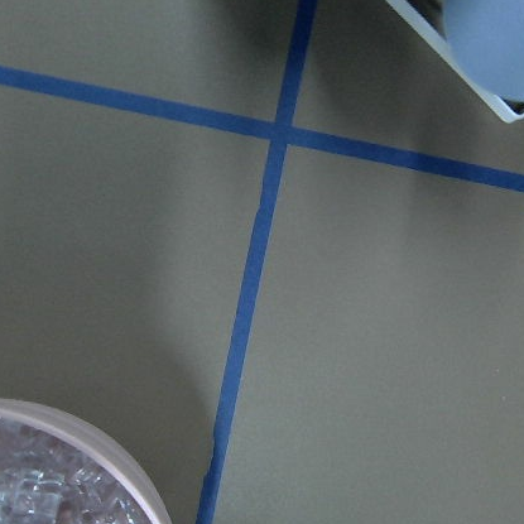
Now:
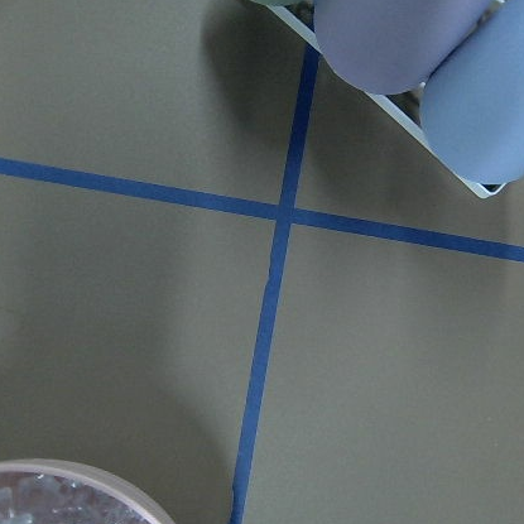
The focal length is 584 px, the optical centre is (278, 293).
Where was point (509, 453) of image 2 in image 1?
[518, 409]
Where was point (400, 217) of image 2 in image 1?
[412, 141]
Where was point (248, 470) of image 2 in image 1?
[230, 417]
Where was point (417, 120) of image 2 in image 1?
[437, 26]
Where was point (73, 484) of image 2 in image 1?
[33, 427]
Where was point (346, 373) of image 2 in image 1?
[342, 315]
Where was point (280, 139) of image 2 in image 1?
[278, 44]
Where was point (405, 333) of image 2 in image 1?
[411, 274]
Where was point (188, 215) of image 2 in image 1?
[170, 130]
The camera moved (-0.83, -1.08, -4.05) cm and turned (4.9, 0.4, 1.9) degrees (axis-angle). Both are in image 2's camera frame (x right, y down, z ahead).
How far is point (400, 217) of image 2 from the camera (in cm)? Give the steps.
Same point in image 1: (412, 141)
Lens distortion: small
Without the rotation = (412, 141) rotated by (-4.9, -0.4, -1.9) degrees = (401, 189)
Shift in y = 189 − 217 = -28 px
Pixels from centre = 189 − 293 = -104 px
Depth = (focal length × move down − pixels from centre × move ahead) ÷ shift = (584 × (-1.08) − (-104) × (-4.05)) ÷ (-28) = (-630.72 − 421.2) ÷ (-28) = -1051.92 ÷ (-28) = 37.6 cm
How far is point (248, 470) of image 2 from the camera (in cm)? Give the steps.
Same point in image 1: (230, 417)
Lens distortion: small
Without the rotation = (230, 417) rotated by (-4.9, -0.4, -1.9) degrees = (230, 472)
Shift in x = 230 − 248 = -18 px
Pixels from centre = 230 − 278 = -48 px
Depth = (focal length × move right − pixels from centre × move ahead) ÷ shift = (584 × (-0.83) − (-48) × (-4.05)) ÷ (-18) = (-484.72 − 194.4) ÷ (-18) = -679.12 ÷ (-18) = 37.7 cm
